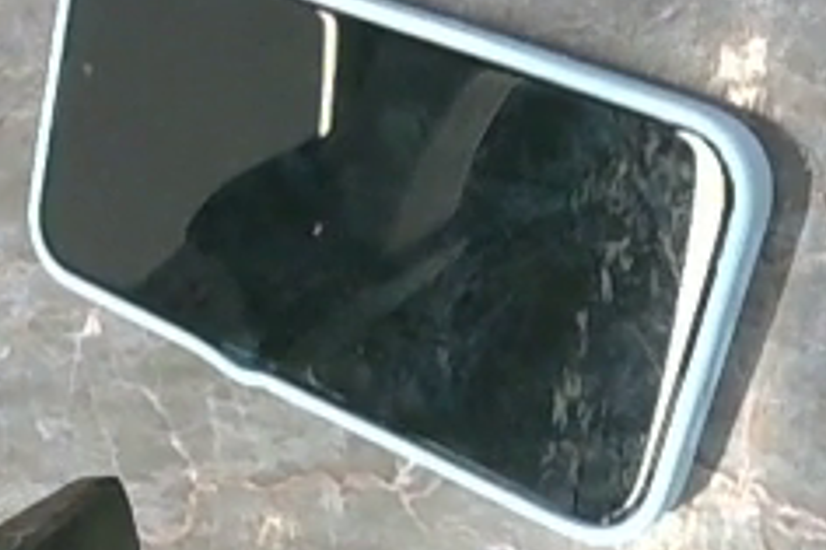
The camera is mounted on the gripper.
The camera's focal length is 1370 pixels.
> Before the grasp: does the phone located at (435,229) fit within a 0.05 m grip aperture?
No
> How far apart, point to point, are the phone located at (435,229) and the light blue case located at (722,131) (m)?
0.05 m
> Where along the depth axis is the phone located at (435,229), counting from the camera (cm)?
24 cm
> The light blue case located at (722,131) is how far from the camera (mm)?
211 mm
